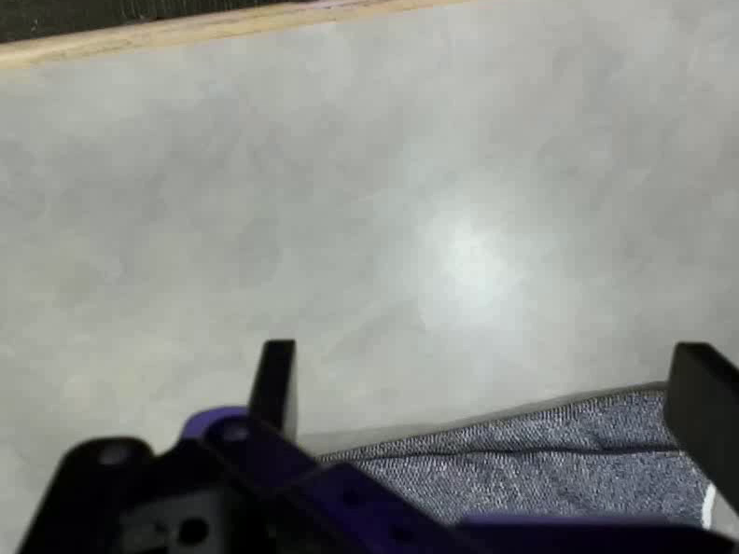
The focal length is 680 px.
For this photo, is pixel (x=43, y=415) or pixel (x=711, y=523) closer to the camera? Pixel (x=43, y=415).
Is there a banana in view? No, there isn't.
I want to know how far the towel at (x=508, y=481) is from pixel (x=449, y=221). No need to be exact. 8 in.
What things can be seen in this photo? A grey surface with a wooden edge, some fabric, and parts of a black and purple gripper.
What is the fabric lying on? The fabric is lying on the grey surface.
